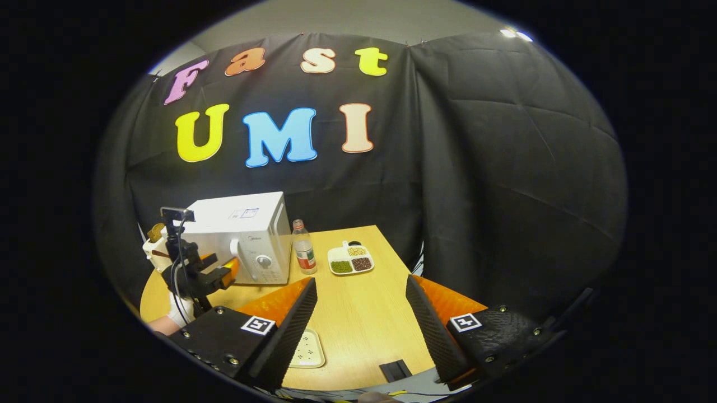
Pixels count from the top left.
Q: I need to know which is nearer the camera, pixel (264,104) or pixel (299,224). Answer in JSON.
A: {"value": "pixel (299,224)"}
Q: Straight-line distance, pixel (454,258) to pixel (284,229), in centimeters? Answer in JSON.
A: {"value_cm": 76.7}
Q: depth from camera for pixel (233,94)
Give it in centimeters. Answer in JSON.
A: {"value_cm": 53.6}
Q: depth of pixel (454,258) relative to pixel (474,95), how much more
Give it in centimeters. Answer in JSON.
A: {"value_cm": 28.6}
